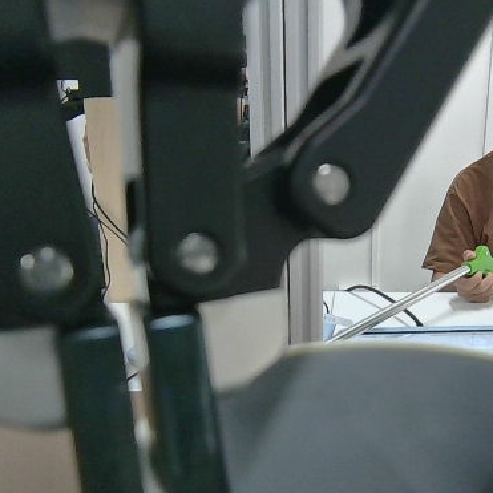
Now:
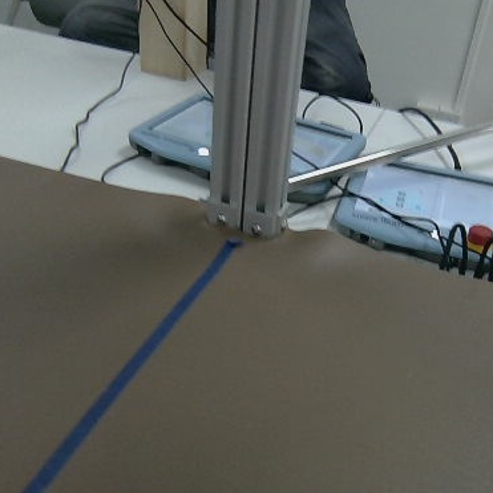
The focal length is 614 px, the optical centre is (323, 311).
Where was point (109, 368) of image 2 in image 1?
out of view
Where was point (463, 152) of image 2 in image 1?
[417, 312]
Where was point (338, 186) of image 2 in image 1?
hidden
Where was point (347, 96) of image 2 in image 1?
hidden
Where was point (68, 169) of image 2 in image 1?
hidden
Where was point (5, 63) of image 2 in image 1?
out of view
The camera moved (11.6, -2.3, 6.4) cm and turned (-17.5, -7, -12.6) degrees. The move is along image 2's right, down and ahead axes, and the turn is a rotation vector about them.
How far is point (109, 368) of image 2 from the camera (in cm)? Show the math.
Match in image 1: out of view, so can't triangulate
Depth ≈ 39.6 cm
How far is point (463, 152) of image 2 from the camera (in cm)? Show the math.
Match in image 1: (417, 312)
Lens distortion: small
Corrected for the turn = (417, 312) rotated by (17.5, 7, 12.6) degrees = (520, 149)
Shift in x = 520 − 463 = 57 px
Pixels from centre = 520 − 323 = 197 px
Depth = (focal length × move right − pixels from centre × move ahead) ÷ shift = (614 × 11.6 − 197 × 6.4) ÷ 57 = (7122.4 − 1260.8) ÷ 57 = 5861.6 ÷ 57 = 102.8 cm
